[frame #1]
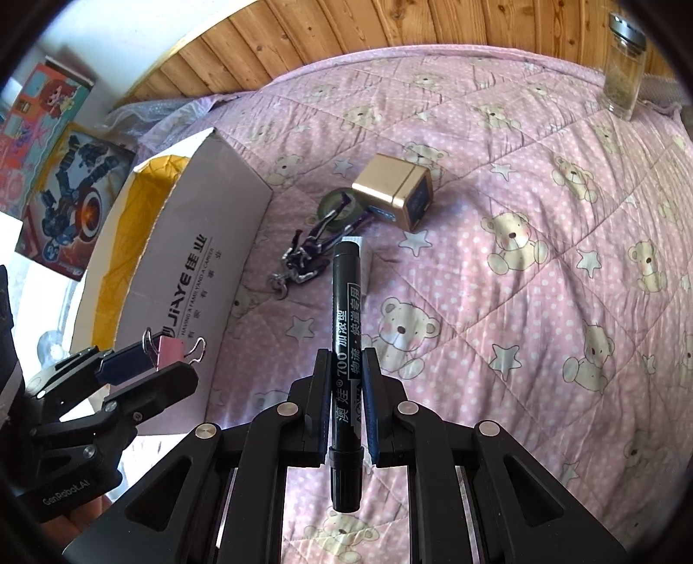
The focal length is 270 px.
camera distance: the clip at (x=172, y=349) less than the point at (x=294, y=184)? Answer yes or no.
Yes
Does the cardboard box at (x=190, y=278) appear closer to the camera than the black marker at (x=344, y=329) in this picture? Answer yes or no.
No
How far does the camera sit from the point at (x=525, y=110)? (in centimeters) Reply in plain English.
The range from the camera to the point at (x=525, y=110) is 22.4 cm.
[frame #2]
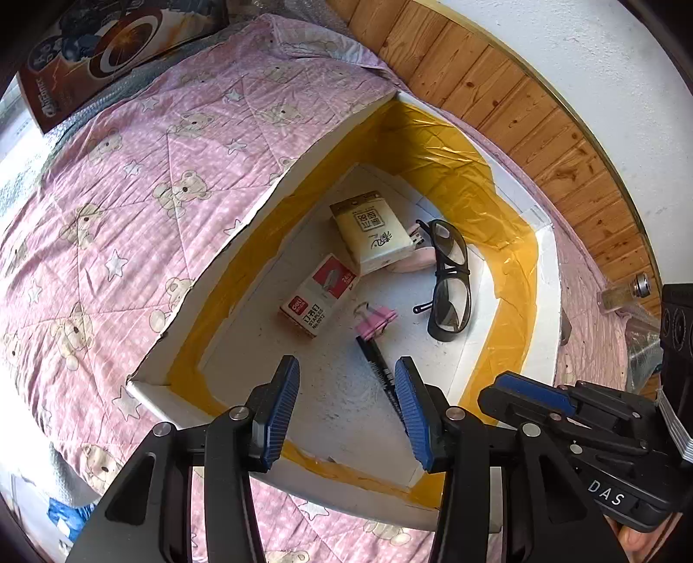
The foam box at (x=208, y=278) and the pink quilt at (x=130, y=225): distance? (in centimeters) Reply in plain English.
The real-world distance between the foam box at (x=208, y=278) and the pink quilt at (x=130, y=225) is approximately 18.4 cm.
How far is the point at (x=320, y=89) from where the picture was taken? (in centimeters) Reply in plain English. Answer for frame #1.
The point at (x=320, y=89) lies at roughly 36.9 cm from the camera.
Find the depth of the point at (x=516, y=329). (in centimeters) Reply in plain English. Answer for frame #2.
Relative to the camera, the point at (x=516, y=329) sits at a depth of 21.5 cm.
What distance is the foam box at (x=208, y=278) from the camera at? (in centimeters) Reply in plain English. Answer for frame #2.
The depth of the foam box at (x=208, y=278) is 10.8 cm.
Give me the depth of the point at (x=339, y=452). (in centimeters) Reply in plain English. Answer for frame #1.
The point at (x=339, y=452) is at a depth of 10.1 cm.
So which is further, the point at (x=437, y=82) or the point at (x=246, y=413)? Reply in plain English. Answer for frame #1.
Of the point at (x=437, y=82) and the point at (x=246, y=413), the one sitting further away is the point at (x=437, y=82).
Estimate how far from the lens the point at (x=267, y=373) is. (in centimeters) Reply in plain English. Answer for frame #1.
The point at (x=267, y=373) lies at roughly 23.4 cm from the camera.
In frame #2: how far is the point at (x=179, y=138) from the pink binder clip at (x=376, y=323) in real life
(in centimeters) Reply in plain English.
The pink binder clip at (x=376, y=323) and the point at (x=179, y=138) sit about 31.9 cm from each other.
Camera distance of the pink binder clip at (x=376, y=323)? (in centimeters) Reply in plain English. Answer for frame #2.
By my estimate, the pink binder clip at (x=376, y=323) is 23.7 cm from the camera.
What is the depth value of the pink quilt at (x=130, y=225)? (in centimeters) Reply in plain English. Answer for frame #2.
The photo places the pink quilt at (x=130, y=225) at a depth of 19.3 cm.
